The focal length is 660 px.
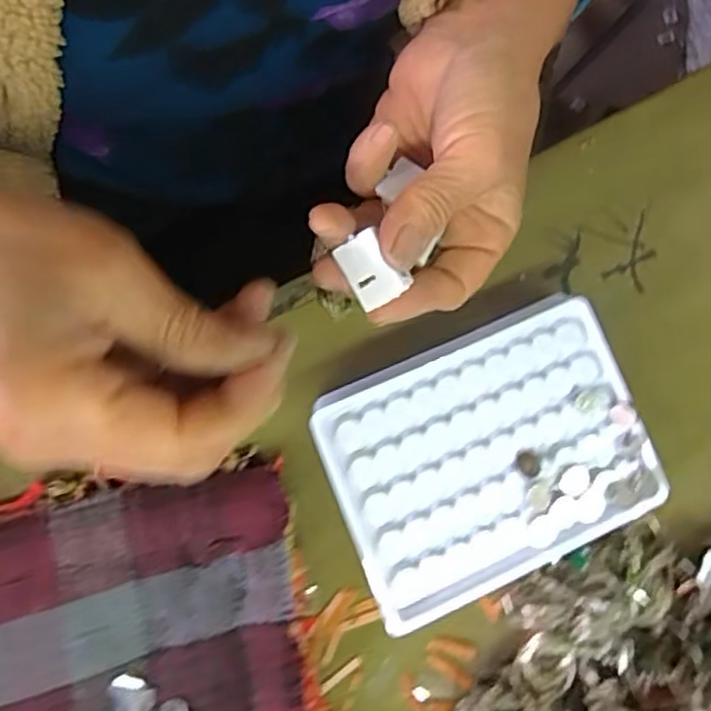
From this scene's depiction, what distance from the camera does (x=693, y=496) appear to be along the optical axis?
0.324 meters

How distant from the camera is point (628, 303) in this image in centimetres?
32.2

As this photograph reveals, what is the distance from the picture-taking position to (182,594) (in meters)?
0.312

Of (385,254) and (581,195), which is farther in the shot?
(581,195)

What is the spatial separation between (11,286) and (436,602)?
0.663ft

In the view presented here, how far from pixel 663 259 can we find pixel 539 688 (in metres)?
0.198

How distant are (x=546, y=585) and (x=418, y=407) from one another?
96 mm

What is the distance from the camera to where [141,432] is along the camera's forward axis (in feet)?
0.636

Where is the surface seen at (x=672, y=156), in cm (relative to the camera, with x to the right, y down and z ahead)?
(16.8, -10.5, 31.8)

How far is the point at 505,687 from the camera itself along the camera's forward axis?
31.6 centimetres

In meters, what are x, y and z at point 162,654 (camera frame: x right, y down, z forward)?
(-0.075, 0.113, 0.314)

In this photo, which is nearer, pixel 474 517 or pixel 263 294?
pixel 263 294

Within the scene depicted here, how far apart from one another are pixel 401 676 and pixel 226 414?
180 millimetres

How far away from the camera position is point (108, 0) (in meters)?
0.238

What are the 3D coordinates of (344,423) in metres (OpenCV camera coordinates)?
(-0.003, 0.024, 0.295)

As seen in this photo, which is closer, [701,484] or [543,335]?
[543,335]

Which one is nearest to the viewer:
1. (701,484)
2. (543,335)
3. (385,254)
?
(385,254)

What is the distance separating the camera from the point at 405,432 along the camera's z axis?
29.5 cm

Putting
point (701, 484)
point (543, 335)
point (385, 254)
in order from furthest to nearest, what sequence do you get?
point (701, 484) → point (543, 335) → point (385, 254)

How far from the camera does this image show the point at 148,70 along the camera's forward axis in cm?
27.5

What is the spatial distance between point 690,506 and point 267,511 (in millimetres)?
196

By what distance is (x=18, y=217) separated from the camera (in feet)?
0.686

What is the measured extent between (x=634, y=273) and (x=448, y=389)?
11.6 cm
